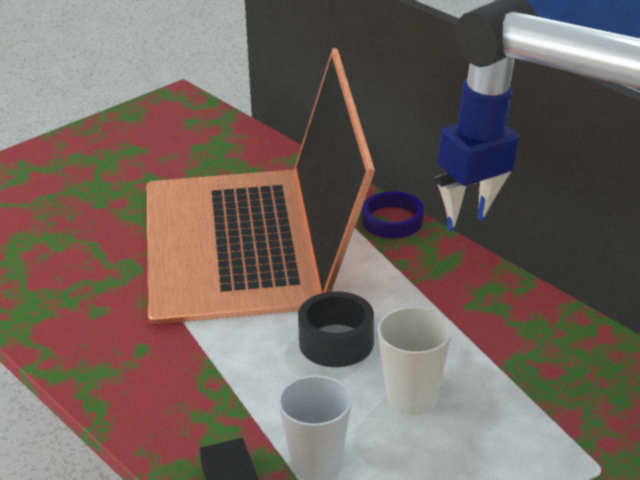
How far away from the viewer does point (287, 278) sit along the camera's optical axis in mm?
1703

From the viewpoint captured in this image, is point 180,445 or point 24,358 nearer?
point 180,445

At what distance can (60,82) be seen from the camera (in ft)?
11.896

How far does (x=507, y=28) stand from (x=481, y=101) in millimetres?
101

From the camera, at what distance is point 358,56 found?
2.087 m

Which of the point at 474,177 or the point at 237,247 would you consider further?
the point at 237,247

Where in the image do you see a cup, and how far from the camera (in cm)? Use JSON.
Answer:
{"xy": [317, 440], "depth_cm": 134.9}

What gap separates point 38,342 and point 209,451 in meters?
0.347

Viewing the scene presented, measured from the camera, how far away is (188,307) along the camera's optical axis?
5.422 ft

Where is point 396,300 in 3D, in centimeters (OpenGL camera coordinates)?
(10.5, -8.3, -167.6)

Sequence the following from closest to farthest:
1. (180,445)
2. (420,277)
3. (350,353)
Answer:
(180,445) < (350,353) < (420,277)

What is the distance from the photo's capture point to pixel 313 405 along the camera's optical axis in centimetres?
141.5

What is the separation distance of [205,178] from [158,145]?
0.160m

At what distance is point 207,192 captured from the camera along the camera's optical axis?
6.207 feet

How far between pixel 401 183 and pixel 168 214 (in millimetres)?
478

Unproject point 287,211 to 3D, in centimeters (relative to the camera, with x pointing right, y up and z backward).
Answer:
(-4.9, 4.3, -184.3)

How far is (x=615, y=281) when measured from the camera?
1832 millimetres

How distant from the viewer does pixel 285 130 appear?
2.347 meters
